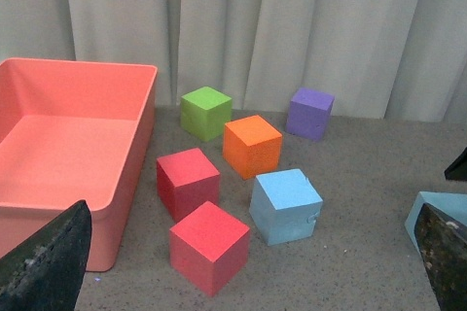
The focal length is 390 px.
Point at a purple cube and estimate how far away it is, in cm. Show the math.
Position in the image: (310, 105)
Edges: (302, 136), (315, 91)
Span in the image = sqrt((315 - 302)^2 + (136 - 91)^2) = 47 px
Physical span: about 8.1 cm
Distance = focal length * physical span / span in the image = 390 * 8.1 / 47 = 67.2 cm
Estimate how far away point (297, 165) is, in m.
0.59
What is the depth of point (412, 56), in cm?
68.0
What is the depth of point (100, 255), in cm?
39.0
